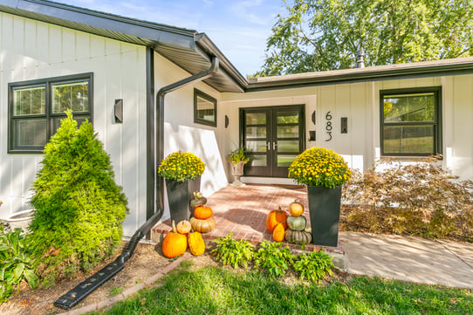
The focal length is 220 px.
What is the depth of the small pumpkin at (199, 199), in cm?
308.2
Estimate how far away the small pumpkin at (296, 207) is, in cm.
262.5
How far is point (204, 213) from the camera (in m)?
2.96
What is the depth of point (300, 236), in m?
2.52
